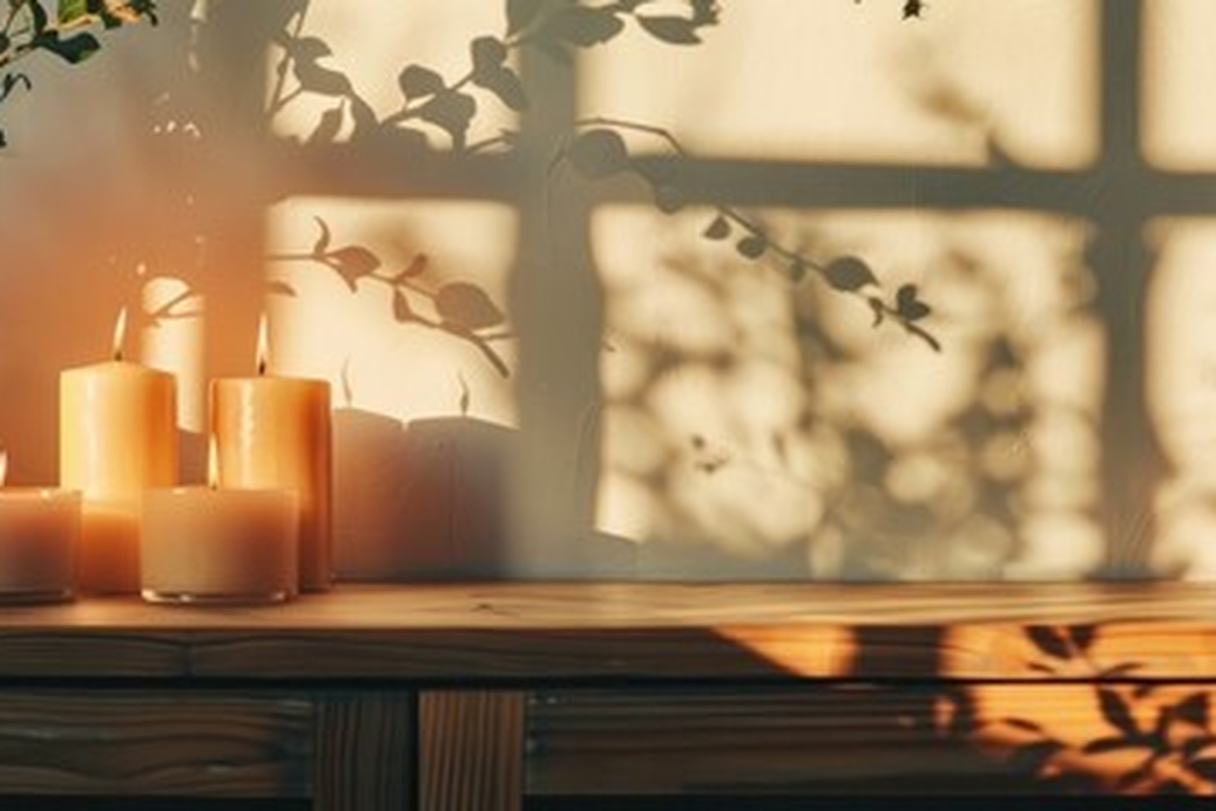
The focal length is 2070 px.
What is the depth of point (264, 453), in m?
1.431
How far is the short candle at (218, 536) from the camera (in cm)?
132.5
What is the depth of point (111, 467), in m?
1.426
